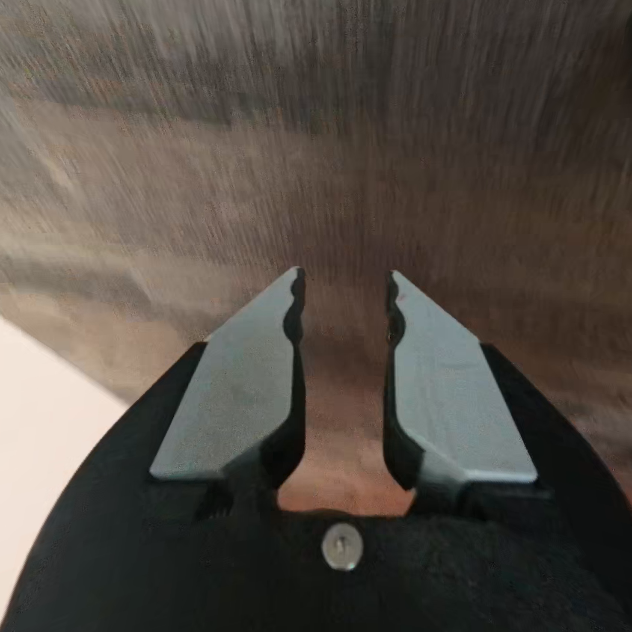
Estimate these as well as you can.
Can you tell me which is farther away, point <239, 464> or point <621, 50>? Point <621, 50> is the farther one.
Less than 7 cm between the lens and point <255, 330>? No
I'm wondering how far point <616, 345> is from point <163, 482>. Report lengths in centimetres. Roughly 68.4 cm in a straight line.
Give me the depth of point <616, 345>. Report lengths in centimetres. About 51.6 cm from the camera.
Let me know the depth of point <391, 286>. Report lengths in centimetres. Close to 11.8 cm.
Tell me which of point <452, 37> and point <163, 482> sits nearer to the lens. Point <163, 482> is closer.
